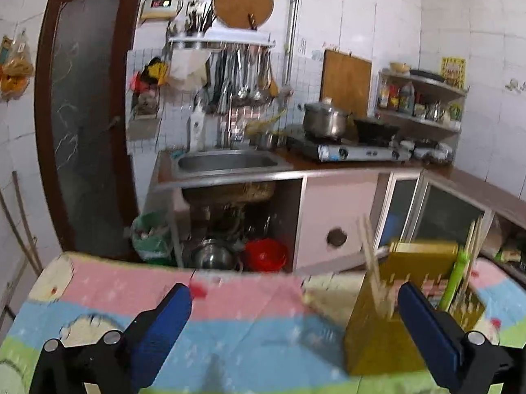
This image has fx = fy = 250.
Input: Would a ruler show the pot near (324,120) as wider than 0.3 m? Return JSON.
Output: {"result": false}
